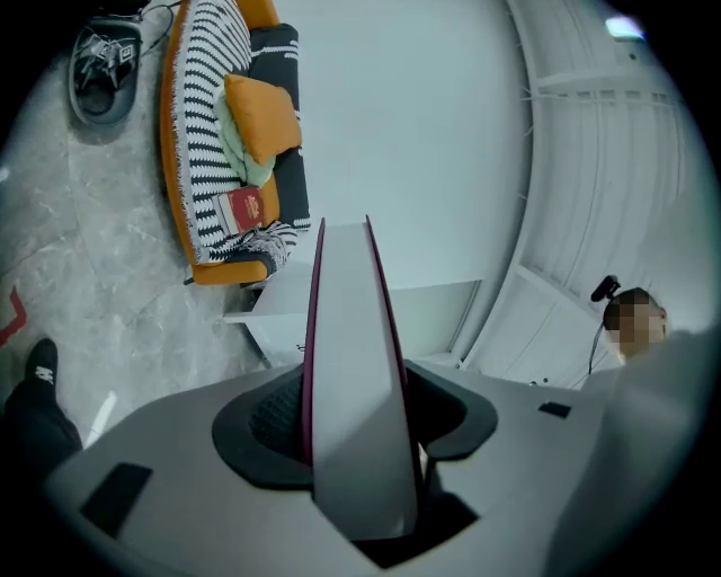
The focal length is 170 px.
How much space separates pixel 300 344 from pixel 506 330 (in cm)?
251.5

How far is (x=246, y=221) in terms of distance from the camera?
629 mm

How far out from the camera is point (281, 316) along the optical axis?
1061mm

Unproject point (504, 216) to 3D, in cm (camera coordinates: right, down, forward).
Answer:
(148.6, -68.2, 134.2)

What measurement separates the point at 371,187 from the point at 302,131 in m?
0.62

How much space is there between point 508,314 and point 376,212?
7.029 feet

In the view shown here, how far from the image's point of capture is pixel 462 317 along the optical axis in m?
2.26

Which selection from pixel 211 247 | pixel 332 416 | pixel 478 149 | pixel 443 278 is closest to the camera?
pixel 332 416

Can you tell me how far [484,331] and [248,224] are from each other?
9.159 feet

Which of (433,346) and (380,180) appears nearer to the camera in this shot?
(380,180)

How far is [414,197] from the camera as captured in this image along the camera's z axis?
121.1 cm

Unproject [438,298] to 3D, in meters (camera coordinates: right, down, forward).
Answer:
(1.004, 0.174, 1.981)

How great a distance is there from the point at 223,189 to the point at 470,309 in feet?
9.21

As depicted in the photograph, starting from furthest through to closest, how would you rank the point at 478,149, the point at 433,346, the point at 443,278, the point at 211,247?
the point at 433,346 → the point at 443,278 → the point at 478,149 → the point at 211,247

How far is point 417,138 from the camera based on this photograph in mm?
977

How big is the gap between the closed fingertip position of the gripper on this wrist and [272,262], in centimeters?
73.5

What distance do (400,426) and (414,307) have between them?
2.07m

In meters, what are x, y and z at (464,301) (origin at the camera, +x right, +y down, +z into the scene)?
(1.461, 0.238, 2.091)

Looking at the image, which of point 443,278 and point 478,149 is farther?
point 443,278

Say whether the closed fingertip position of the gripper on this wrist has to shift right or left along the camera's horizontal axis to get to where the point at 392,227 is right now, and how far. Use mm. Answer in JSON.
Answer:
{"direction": "right", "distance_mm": 274}

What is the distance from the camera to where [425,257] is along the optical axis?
149.9 centimetres

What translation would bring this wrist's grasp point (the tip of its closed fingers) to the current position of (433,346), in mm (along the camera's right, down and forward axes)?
(1234, 977, 2459)

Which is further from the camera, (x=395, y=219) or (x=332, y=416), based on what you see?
(x=395, y=219)

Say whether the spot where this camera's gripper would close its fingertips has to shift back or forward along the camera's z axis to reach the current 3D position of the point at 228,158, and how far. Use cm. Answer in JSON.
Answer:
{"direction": "forward", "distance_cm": 42.6}

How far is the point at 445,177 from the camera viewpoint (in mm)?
1143

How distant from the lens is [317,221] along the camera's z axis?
1.22 metres

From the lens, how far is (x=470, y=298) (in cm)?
207.2
